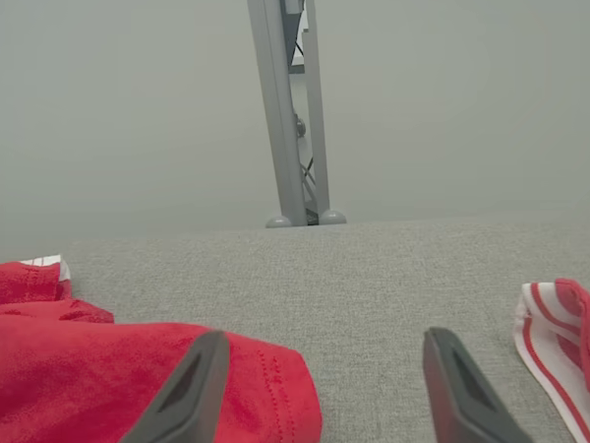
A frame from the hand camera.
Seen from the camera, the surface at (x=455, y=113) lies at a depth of 61.3 cm.
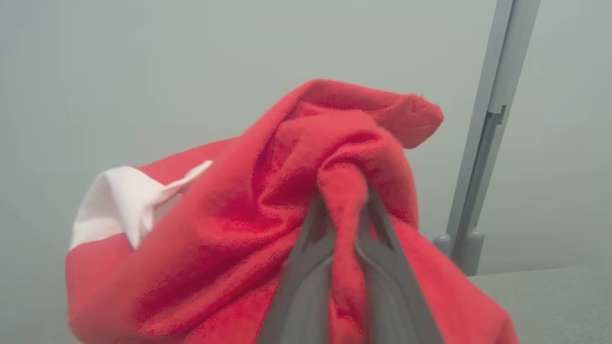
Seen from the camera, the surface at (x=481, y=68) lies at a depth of 56.6 cm.
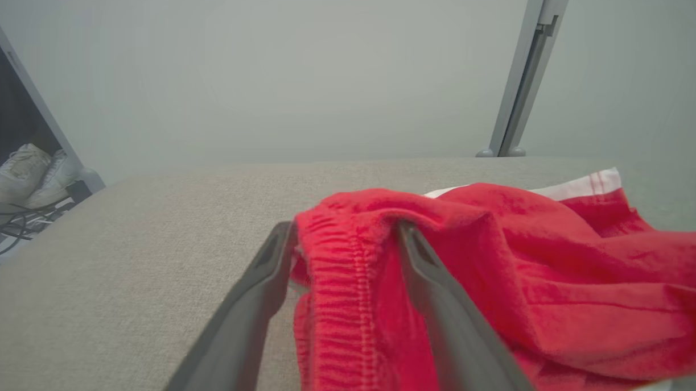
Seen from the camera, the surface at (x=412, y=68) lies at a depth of 53.5 cm.
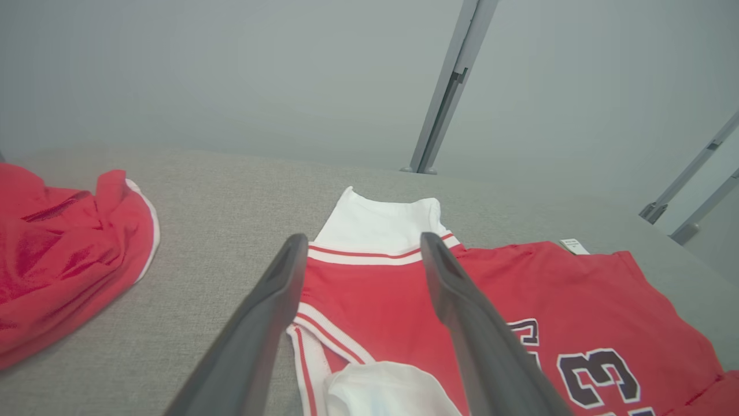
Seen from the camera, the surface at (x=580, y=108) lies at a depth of 75.6 cm.
